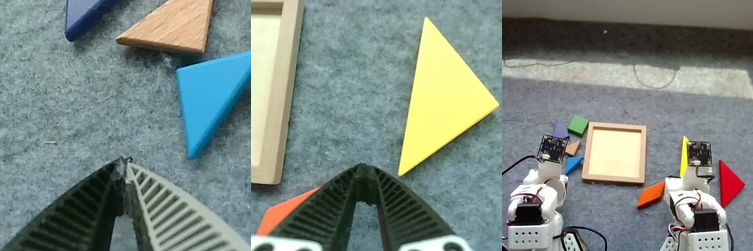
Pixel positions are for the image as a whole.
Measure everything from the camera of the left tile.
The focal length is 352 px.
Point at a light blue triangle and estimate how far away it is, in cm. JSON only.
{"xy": [211, 94], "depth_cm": 12.7}
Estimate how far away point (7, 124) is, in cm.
14.7
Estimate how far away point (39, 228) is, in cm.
9.4
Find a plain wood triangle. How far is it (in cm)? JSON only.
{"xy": [179, 19], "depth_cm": 13.2}
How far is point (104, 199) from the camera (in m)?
0.109
